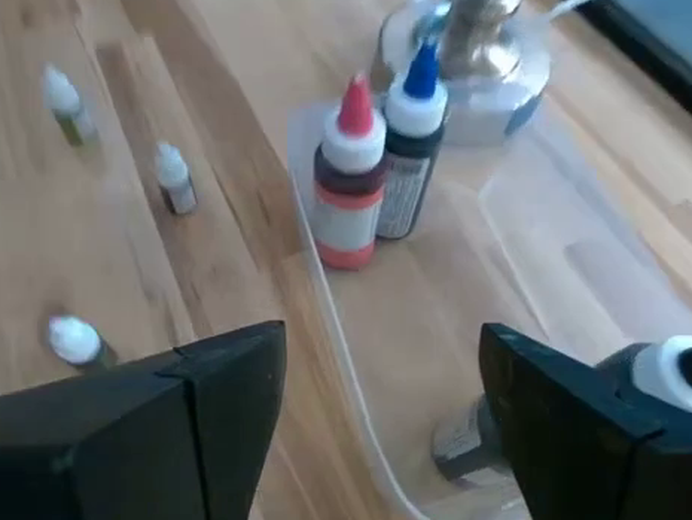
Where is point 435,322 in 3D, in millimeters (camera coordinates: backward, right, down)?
(-271, 50, 35)

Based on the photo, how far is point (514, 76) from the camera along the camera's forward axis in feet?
1.079

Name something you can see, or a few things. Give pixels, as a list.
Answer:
- clear tub [573, 245]

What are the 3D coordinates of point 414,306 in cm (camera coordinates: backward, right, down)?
(-27.5, 3.9, 2.6)

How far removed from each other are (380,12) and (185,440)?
42.5cm

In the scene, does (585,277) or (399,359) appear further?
(585,277)

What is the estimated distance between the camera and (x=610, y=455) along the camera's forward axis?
0.208ft

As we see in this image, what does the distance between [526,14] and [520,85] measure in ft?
0.493

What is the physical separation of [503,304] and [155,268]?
200 millimetres

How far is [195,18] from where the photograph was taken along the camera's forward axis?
0.385 metres

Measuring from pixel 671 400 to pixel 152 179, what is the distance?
286mm

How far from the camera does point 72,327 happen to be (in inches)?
8.31

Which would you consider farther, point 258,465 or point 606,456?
point 258,465

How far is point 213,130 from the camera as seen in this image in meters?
0.328

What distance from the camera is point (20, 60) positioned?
0.344m

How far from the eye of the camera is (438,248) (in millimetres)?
297

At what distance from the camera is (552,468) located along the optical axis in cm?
7.8

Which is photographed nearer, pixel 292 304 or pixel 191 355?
pixel 191 355
